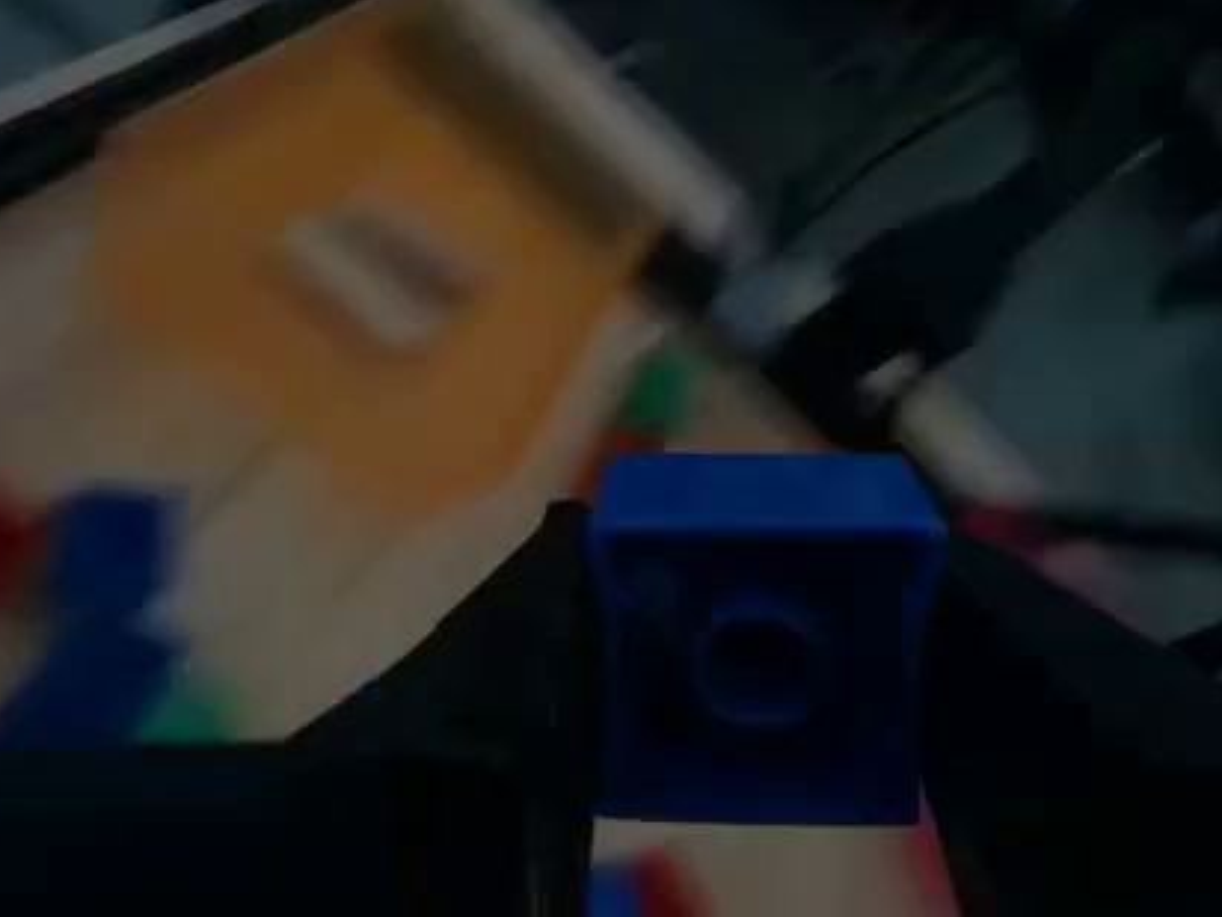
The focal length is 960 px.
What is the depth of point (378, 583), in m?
0.380
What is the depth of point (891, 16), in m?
2.854
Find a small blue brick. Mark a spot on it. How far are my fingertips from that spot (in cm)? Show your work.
Where the fingertips would meet: at (759, 560), depth ≈ 11.0 cm
Small blue brick: at (114, 526), depth ≈ 30.0 cm
Forward = object depth - fingertip depth = 30.0 - 11.0 = 19.0 cm
Right of the fingertips ≈ -18.5 cm
Down from the fingertips ≈ 2.3 cm
Distance = √(forward² + right² + down²) = √(19.0² + (-18.5)² + 2.3²) = 26.6 cm
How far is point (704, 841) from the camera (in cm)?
41.8
